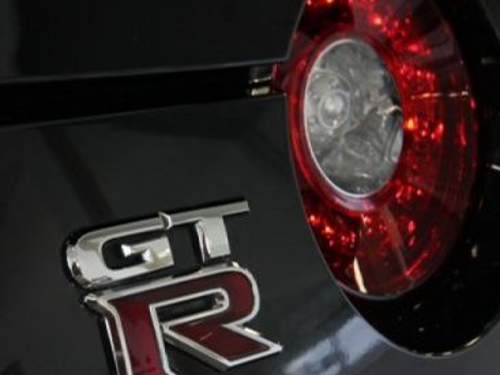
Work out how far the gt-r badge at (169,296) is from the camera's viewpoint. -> 28.7 inches.
